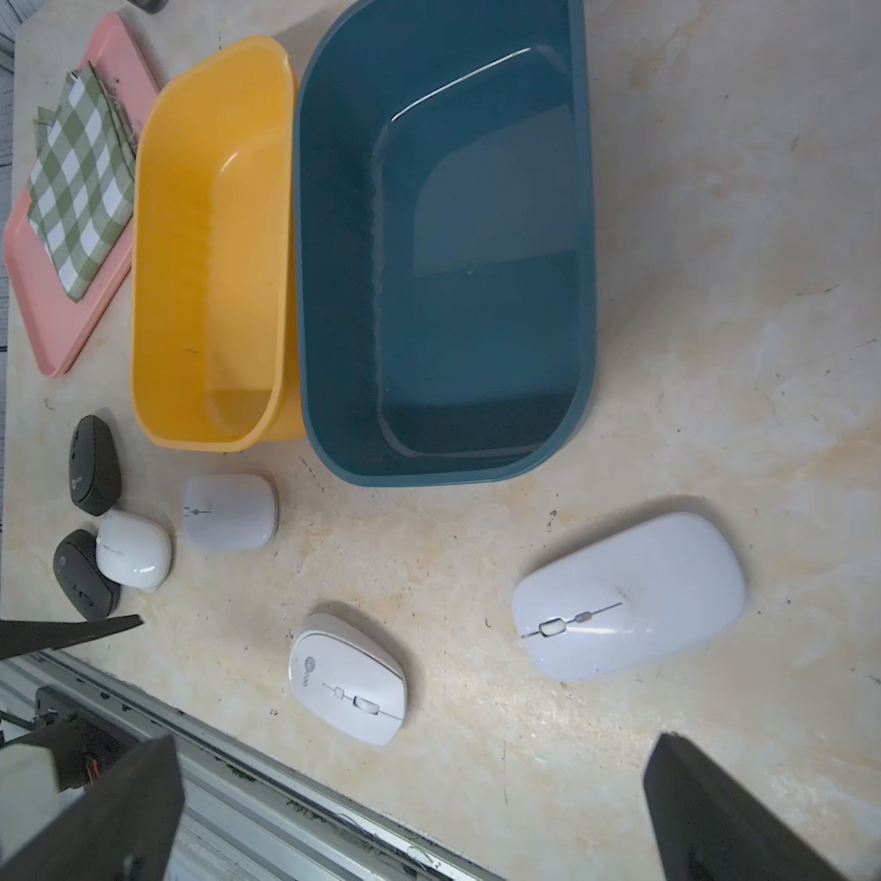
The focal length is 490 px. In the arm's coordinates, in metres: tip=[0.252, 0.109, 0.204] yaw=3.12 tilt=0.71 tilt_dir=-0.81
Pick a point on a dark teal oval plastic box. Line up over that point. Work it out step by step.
Dark teal oval plastic box: pixel (444, 188)
Going straight down, the gripper lands at: (603, 582)
Gap right in the image ≈ -0.094 m
Gap up in the image ≈ 0.213 m
Image right, in the arm's axes = (cos(yaw), sin(yaw)) = (cos(3.12), sin(3.12)) = (-1.000, 0.022)
Image up, in the arm's axes = (-sin(yaw), cos(yaw)) = (-0.022, -1.000)
Move = gap right × image right + gap up × image up = -0.094 × (-1.000, 0.022) + 0.213 × (-0.022, -1.000) = (0.089, -0.215) m
New position = tip + move = (0.252, 0.109) + (0.089, -0.215) = (0.341, -0.106) m
Length of the move = √(0.089² + (-0.215)²) = 0.233 m
Already lined up (within 0.02 m)? 0.233 ≥ 0.02, so no
